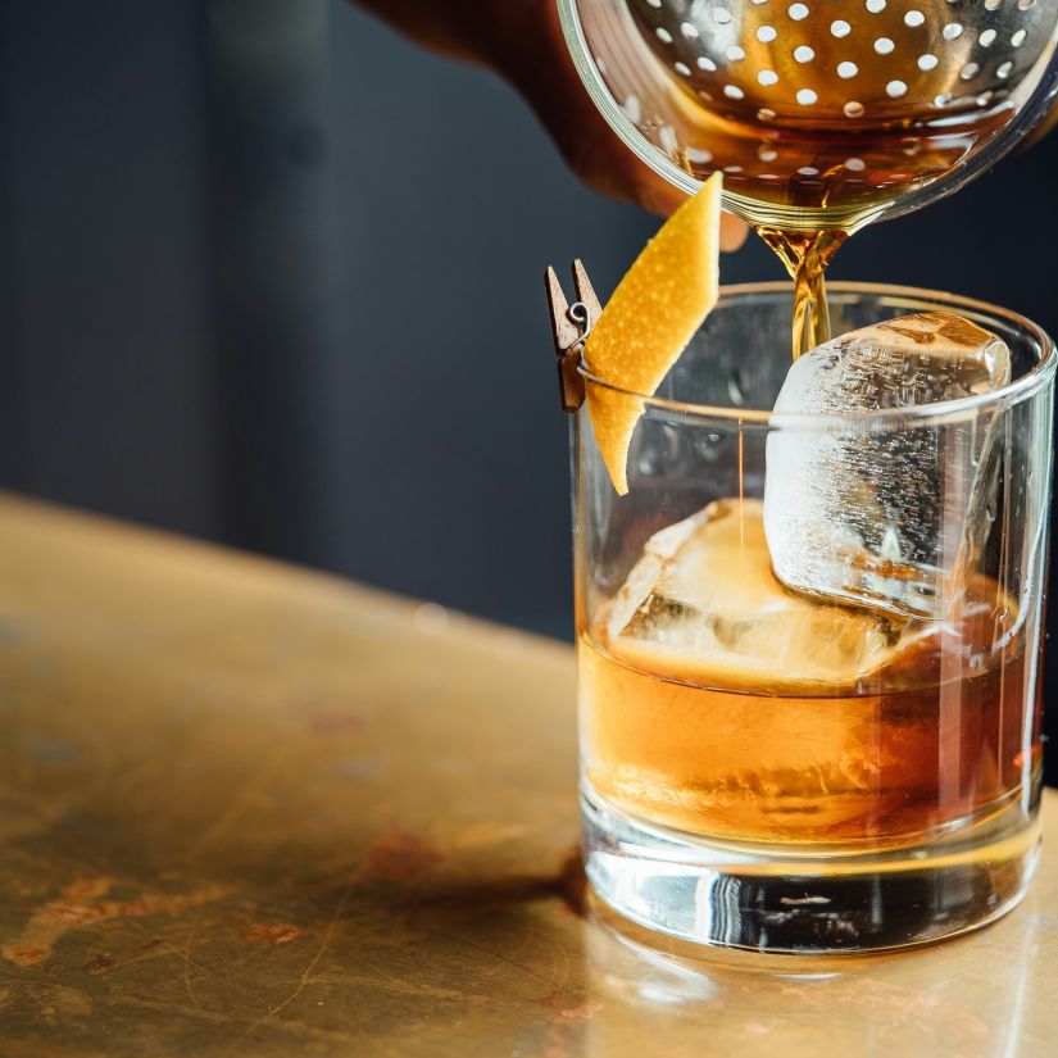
- depth of the large ice cube at [882, 467]
(in cm) Tell me briefly.
- Looks like 43cm.
- Determine the distance from the large ice cube at [882, 467] to the wooden clothespin at [571, 330]. (in cm) Tell me briefly.
- Estimated: 6cm.
- Please compute the straight-line distance between the glass tumbler at [808, 689] and the orange peel garnish at [652, 323]. (in cm) Tell me briefly.
- Around 7cm, point to point.
- what depth is the glass tumbler at
(in cm) Tell me briefly.
- The depth is 44cm.
- Tell me the distance from the viewpoint to the wooden clothespin at [571, 330]. (in cm) Tell me briefly.
- Around 47cm.
